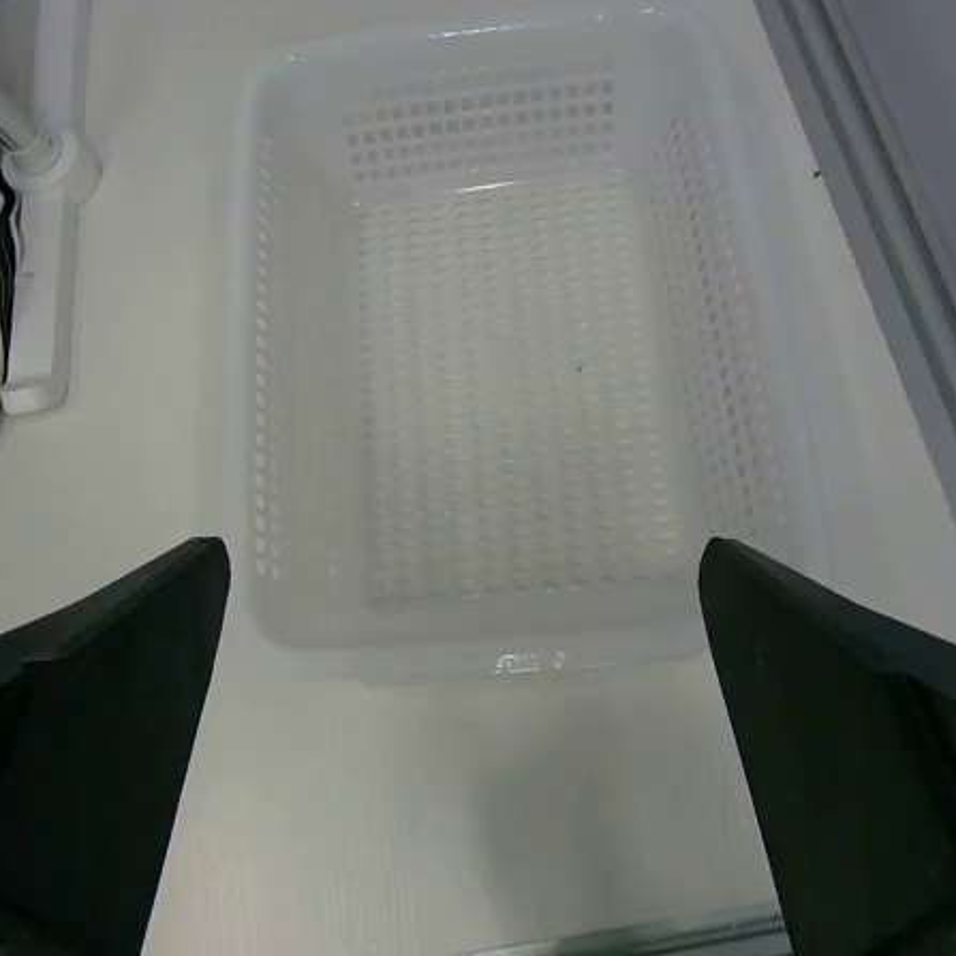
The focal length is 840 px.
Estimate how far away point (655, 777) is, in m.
0.423
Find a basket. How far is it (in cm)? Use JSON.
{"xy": [516, 388], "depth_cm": 49.4}
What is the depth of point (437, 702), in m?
0.444
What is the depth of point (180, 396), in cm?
51.7
